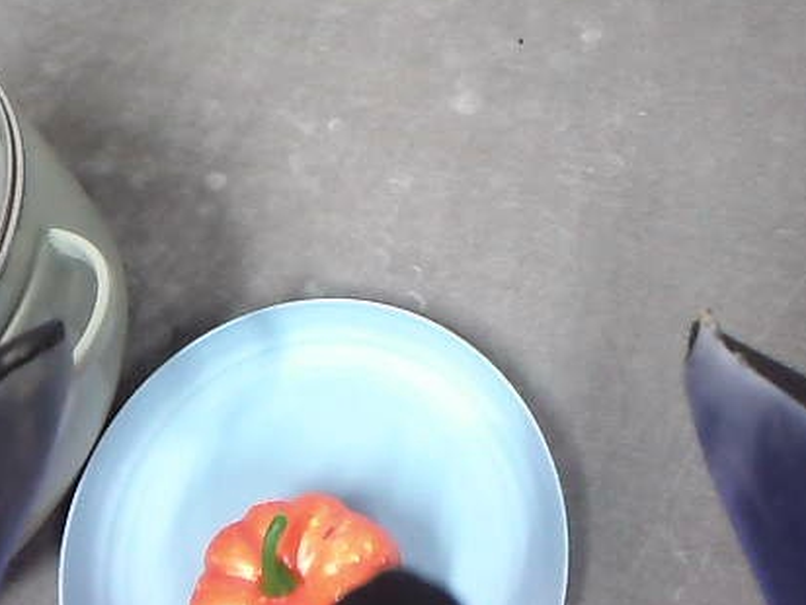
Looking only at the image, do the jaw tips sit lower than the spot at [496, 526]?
no
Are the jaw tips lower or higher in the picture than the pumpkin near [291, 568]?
higher
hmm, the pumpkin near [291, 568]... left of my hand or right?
left
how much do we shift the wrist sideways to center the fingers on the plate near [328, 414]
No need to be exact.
left 24 mm
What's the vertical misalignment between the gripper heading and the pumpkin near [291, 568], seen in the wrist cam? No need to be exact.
down 168 mm
